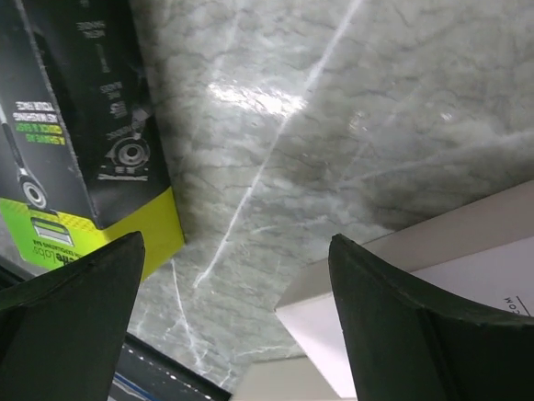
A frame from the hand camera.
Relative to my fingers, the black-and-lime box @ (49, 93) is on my left.
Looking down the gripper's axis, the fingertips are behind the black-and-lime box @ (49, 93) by 1.8 inches.
